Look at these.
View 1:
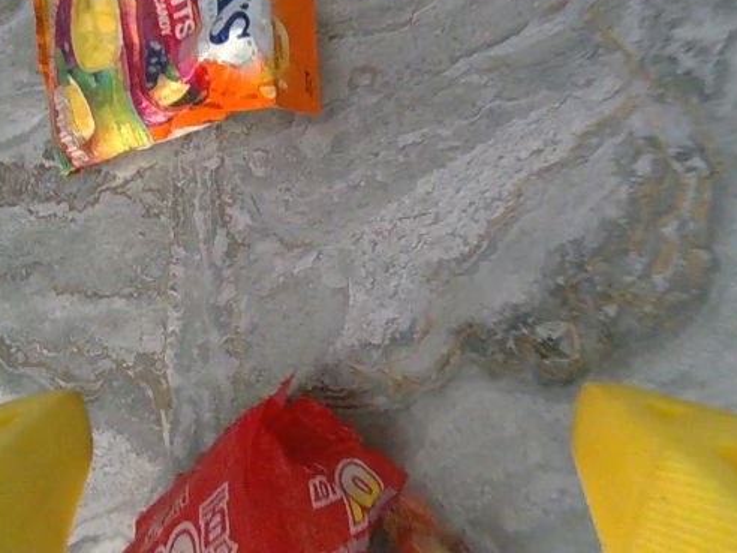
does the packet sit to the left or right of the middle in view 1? Left.
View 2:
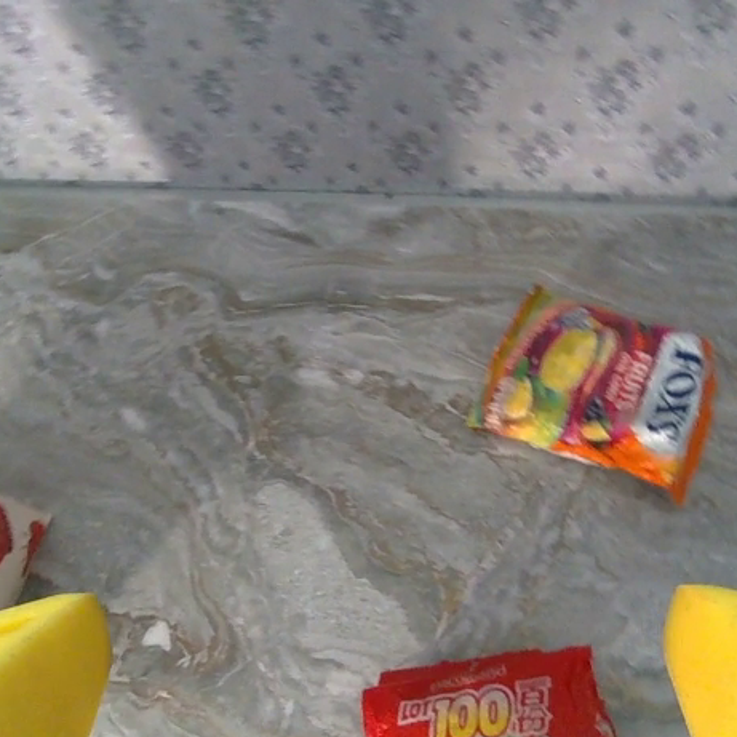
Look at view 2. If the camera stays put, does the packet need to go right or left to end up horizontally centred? Left.
